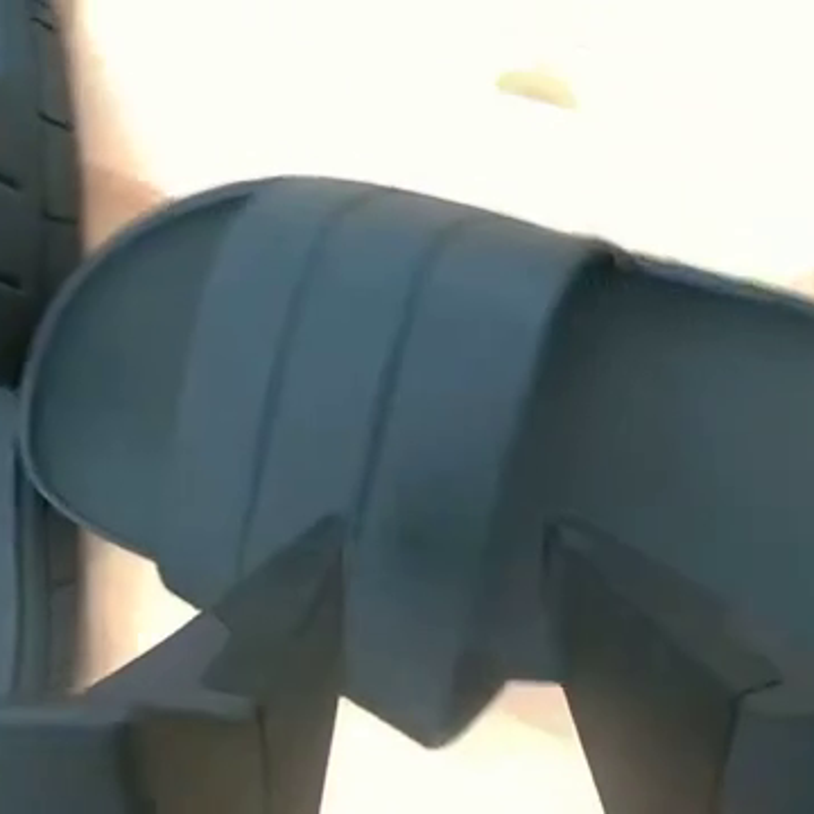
Report the distance the black slide at pixel (414, 453) lies ahead of the fingertips along the gripper's heading. Answer in centimeters. Use a full sentence. Along where the gripper points, the separation between its tips and the black slide at pixel (414, 453) is 1.2 centimeters.
Please give the horizontal and the vertical move that line up the jaws with the black slide at pixel (414, 453). Answer in centimeters. Use a full sentence. To center the black slide at pixel (414, 453) on the tool axis, the gripper moves 0.6 centimeters to the left and 0.8 centimeters up.
